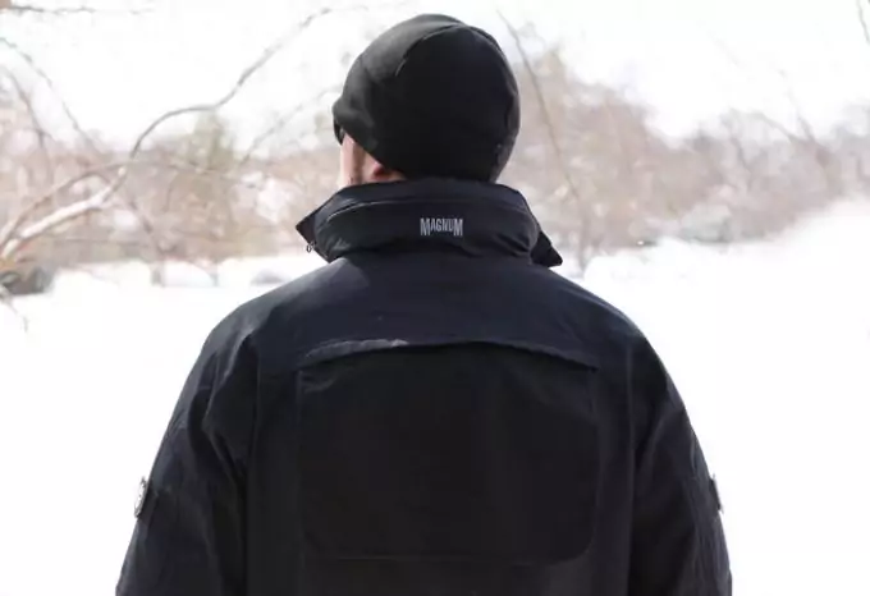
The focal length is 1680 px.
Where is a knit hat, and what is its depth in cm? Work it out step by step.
Location: (433, 101)
Edges: (347, 78), (518, 123)
Size in pixels = √((518 - 347)² + (123 - 78)²) = 177 px
Physical size ≈ 20.4 cm
Depth = focal length × physical size / size in pixels = 1680 × 20.4 / 177 = 193.6 cm
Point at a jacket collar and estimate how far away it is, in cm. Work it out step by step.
Location: (427, 220)
Edges: (305, 218), (540, 228)
Size in pixels = √((540 - 305)² + (228 - 218)²) = 235 px
Physical size ≈ 26.5 cm
Depth = focal length × physical size / size in pixels = 1680 × 26.5 / 235 = 189.4 cm
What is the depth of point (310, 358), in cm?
185.1
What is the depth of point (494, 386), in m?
1.858
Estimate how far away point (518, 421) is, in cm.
186.5
